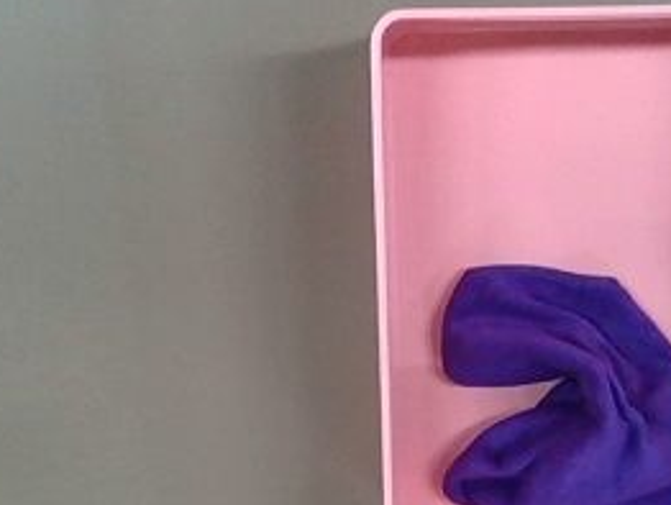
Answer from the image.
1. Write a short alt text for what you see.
Purple cloth in a pink tray
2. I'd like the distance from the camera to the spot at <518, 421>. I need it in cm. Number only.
57.4
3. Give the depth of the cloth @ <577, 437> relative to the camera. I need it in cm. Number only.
54.6
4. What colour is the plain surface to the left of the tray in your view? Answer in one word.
Grey
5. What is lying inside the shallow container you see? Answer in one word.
Cloth
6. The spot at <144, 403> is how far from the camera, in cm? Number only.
60.1
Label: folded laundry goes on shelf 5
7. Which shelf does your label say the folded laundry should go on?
Shelf 5
